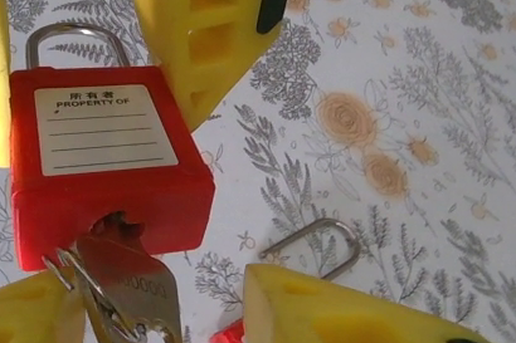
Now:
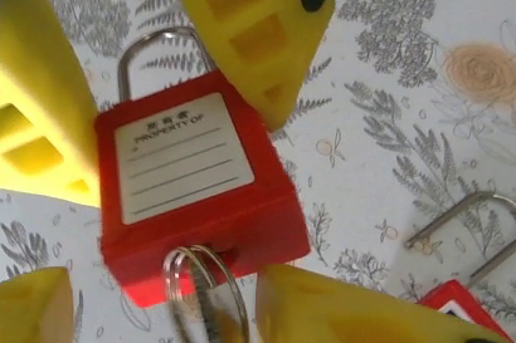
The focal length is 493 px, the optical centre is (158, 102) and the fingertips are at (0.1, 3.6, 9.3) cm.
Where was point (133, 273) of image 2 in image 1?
[44, 222]
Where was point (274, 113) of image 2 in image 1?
[193, 115]
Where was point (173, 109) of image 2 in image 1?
[98, 88]
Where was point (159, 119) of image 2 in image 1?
[83, 92]
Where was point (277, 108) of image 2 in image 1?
[197, 111]
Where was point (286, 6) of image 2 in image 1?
[245, 20]
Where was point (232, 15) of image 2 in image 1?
[201, 10]
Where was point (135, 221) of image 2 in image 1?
[54, 175]
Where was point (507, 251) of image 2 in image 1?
[337, 271]
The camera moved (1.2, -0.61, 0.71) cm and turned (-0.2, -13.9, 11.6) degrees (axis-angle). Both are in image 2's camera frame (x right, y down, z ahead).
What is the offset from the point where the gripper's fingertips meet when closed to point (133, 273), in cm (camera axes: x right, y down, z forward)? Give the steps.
Same point in image 1: (44, 222)
Lens distortion: small
With the camera's turn undone = (44, 222) rotated by (0.2, 13.9, -11.6) degrees = (190, 226)
Disparity in x = 190 - 133 = 57 px
Pixels from centre = 190 - 158 = 32 px
Depth = (focal length · move right - pixels from centre · move ahead) / disparity = (493 · 1.2 - 32 · 0.71) / 57 = (591.6 - 22.72) / 57 = 568.88 / 57 = 10.0 cm
Right of the camera = (x - centre x) · depth / focal length = (133 - 158) · 10.0 / 493 = -0.5 cm
Down from the camera = (y - centre y) · depth / focal length = (273 - 102) · 10.0 / 493 = 3.5 cm
Offset = (right, down, depth) - fingertips = (-0.5, 3.5, 10.0) - (0.1, 3.6, 9.3) = (-0.6, -0.1, 0.7) cm
Between the fingers? maybe
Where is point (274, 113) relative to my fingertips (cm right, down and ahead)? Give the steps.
Same point in image 1: (193, 115)
Lens distortion: small
With the camera's turn undone = (193, 115) rotated by (0.2, 13.9, -11.6) degrees = (319, 94)
Disparity in x = 319 - 274 = 45 px
Pixels from centre = 319 - 158 = 161 px
Depth = (focal length · move right - pixels from centre · move ahead) / disparity = (493 · 1.2 - 161 · 0.71) / 45 = (591.6 - 114.31) / 45 = 477.29 / 45 = 10.6 cm
Right of the camera = (x - centre x) · depth / focal length = (274 - 158) · 10.6 / 493 = 2.5 cm
Down from the camera = (y - centre y) · depth / focal length = (113 - 102) · 10.6 / 493 = 0.2 cm
Offset = (right, down, depth) - fingertips = (2.5, 0.2, 10.6) - (0.1, 3.6, 9.3) = (2.4, -3.4, 1.3) cm
Between the fingers? no
